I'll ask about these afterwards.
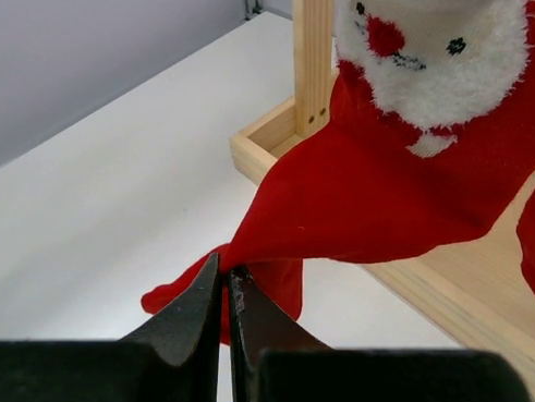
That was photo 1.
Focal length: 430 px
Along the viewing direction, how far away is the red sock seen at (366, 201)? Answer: Approx. 12.2 centimeters
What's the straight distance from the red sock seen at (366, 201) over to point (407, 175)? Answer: Approx. 1.3 centimeters
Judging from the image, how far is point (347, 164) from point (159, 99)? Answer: Approx. 57.9 centimeters
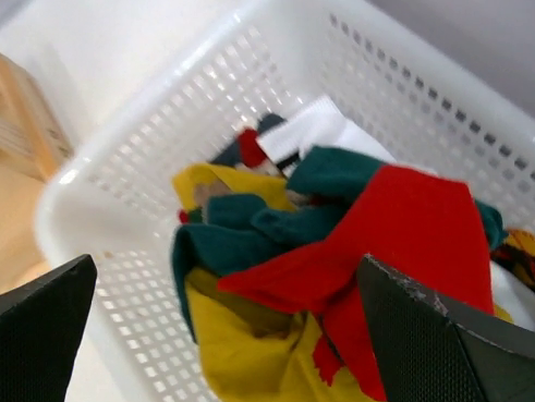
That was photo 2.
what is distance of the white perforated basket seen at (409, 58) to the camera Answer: Approx. 26.1 centimeters
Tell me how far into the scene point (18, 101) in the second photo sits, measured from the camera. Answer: Approx. 38.7 centimeters
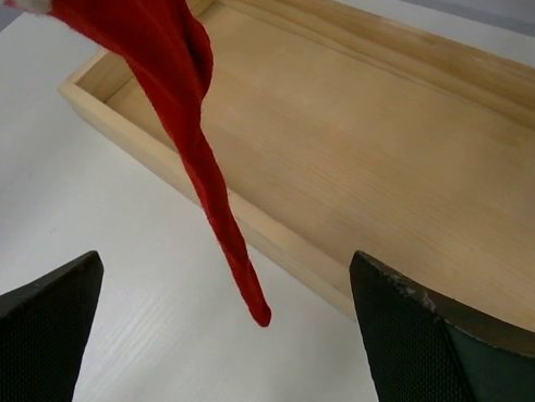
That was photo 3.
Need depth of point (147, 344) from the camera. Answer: Approx. 33.7 centimeters
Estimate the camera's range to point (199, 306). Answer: Approx. 34.6 centimeters
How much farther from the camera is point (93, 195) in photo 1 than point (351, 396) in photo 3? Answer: 23.6 centimeters
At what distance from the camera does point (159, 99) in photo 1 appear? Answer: Approx. 65.2 centimeters
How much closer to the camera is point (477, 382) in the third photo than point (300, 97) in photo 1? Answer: 44.1 centimeters
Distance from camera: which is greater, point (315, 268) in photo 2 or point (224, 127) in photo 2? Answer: Point (224, 127) in photo 2
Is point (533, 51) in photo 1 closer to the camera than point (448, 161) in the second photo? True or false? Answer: True
